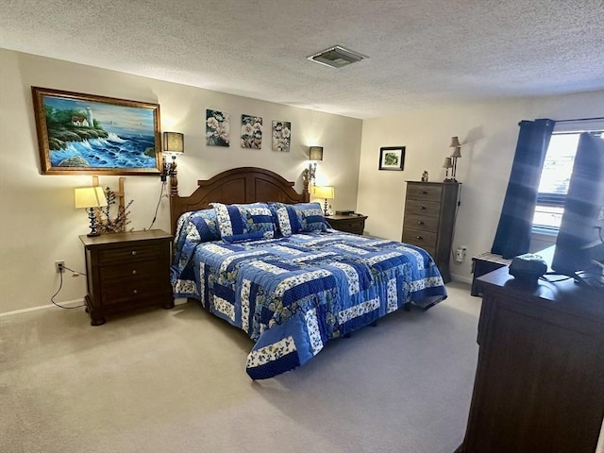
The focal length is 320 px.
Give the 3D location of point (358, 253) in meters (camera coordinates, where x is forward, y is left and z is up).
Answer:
(3.08, -0.53, -0.26)

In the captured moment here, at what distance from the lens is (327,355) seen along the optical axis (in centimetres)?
253

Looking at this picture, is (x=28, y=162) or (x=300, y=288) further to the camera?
(x=28, y=162)

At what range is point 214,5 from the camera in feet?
6.05

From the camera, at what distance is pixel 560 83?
10.2ft

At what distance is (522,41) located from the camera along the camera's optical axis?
2.17 meters

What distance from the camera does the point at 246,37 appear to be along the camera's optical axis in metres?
2.26

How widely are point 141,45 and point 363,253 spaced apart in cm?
254

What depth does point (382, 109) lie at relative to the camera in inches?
182

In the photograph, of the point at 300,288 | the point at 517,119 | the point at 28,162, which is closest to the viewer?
the point at 300,288

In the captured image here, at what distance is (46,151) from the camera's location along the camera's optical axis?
2896 millimetres

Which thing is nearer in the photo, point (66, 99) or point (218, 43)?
point (218, 43)

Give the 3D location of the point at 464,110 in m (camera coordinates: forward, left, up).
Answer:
(4.25, -2.14, 1.52)

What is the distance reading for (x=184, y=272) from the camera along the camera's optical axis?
128 inches

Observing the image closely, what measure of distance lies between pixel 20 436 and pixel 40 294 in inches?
69.9

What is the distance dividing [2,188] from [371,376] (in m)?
3.40

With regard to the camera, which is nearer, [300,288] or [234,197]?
[300,288]

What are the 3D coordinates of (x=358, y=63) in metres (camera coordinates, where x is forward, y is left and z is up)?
(2.72, -0.47, 1.37)

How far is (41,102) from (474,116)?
15.5ft

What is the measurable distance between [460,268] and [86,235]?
14.7ft

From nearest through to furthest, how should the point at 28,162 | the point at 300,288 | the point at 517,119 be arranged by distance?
the point at 300,288 → the point at 28,162 → the point at 517,119

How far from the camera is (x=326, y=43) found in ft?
7.67

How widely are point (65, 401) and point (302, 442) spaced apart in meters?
1.44
